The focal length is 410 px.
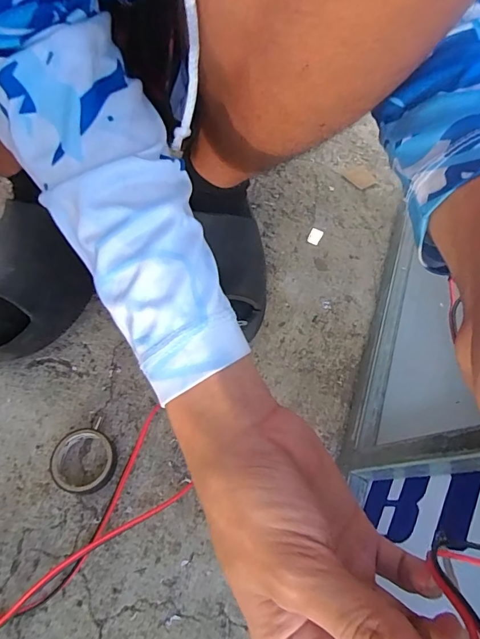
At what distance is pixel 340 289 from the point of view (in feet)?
1.562

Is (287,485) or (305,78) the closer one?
(287,485)

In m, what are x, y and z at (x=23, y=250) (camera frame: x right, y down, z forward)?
(-0.209, -0.066, 0.398)

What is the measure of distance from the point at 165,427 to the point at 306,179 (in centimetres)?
38.7

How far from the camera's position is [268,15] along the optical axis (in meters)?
0.172

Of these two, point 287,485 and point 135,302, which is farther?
point 135,302

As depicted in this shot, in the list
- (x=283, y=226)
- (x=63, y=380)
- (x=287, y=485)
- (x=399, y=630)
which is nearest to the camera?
(x=399, y=630)

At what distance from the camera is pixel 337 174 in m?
0.583

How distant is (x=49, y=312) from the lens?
1.287 feet

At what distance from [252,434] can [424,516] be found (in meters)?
0.172

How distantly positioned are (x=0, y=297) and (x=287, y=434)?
12.60 inches

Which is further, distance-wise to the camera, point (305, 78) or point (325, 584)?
point (305, 78)

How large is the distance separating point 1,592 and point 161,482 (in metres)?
0.137

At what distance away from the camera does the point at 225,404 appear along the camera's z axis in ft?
0.622

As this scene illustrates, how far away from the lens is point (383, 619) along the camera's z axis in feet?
0.427

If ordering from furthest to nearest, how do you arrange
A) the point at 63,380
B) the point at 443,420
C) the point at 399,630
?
the point at 63,380, the point at 443,420, the point at 399,630

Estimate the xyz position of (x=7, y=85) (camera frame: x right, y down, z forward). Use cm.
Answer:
(-11.5, -11.5, 20.3)

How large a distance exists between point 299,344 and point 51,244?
0.268m

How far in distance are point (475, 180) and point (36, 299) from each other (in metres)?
0.364

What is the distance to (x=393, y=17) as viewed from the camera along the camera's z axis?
14.3 centimetres

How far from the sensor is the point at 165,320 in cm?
19.9

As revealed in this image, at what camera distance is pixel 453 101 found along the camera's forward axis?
19.7 cm

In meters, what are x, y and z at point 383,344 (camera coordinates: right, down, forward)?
(0.144, 0.025, 0.413)
